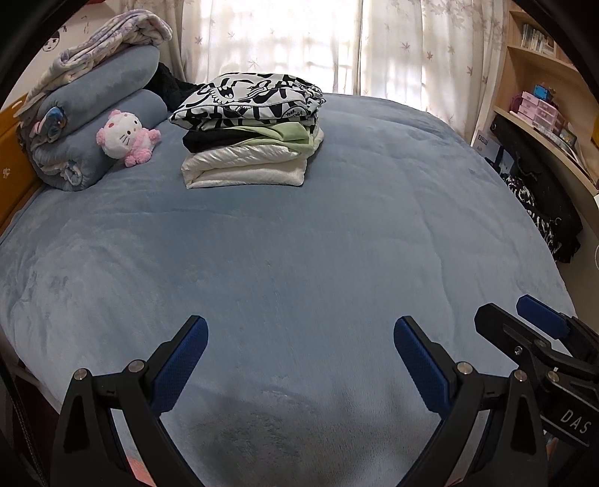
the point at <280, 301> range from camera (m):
0.249
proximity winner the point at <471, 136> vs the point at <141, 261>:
point at <141, 261>
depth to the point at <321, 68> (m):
0.996
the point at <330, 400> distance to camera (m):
0.179
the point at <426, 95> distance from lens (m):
0.977
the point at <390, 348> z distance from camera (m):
0.214
